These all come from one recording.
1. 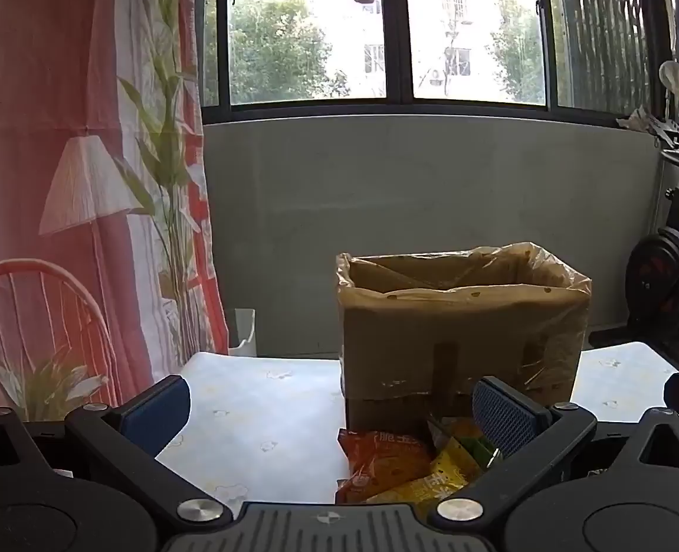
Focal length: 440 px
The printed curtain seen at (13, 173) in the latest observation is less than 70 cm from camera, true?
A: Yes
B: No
A: Yes

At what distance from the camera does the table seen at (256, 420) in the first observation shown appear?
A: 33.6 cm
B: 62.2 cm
B: 62.2 cm

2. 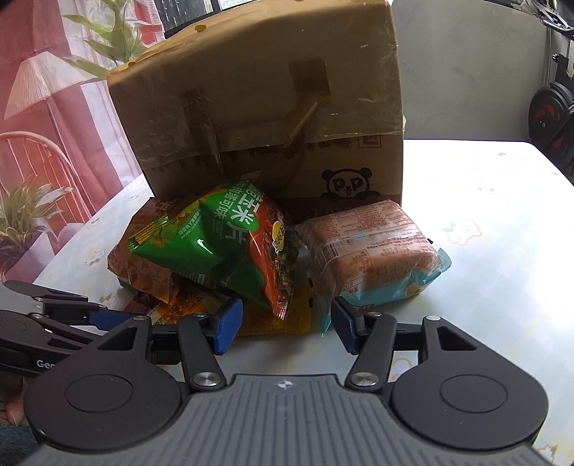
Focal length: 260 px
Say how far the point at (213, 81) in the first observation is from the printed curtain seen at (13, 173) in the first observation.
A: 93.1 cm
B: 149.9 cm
B: 149.9 cm

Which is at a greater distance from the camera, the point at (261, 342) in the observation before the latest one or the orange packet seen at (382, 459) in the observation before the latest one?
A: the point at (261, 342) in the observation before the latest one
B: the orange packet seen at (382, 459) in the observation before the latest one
A: the point at (261, 342) in the observation before the latest one

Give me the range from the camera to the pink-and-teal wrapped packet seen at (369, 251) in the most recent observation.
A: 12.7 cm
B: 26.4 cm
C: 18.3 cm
C: 18.3 cm

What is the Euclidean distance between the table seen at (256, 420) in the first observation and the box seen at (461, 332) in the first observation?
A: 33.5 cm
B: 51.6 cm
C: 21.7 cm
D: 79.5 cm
A: 33.5 cm

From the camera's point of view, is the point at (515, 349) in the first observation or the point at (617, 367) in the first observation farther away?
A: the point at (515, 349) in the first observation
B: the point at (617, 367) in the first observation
B: the point at (617, 367) in the first observation

